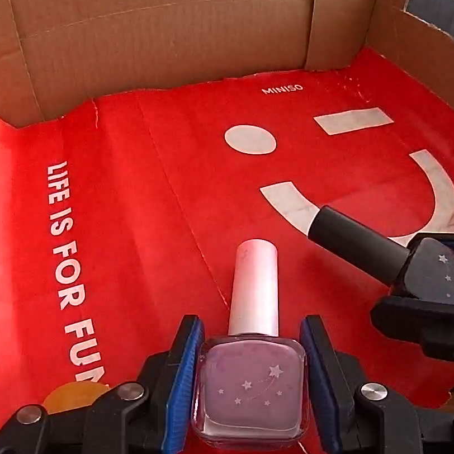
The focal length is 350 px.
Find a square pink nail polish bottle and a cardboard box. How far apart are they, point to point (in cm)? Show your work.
Square pink nail polish bottle: at (251, 374), depth ~ 9.6 cm
Cardboard box: at (49, 20), depth ~ 15.4 cm
Offset in the image plane ~ 21.2 cm
Depth offset = 15.4 - 9.6 = 5.8 cm
Straight-line distance = sqrt(offset in the image plane**2 + depth offset**2) = sqrt(21.2**2 + 5.8**2) = 22.0 cm
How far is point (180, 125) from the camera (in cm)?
20.6
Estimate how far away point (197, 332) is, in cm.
10.9
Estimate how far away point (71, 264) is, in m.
0.14
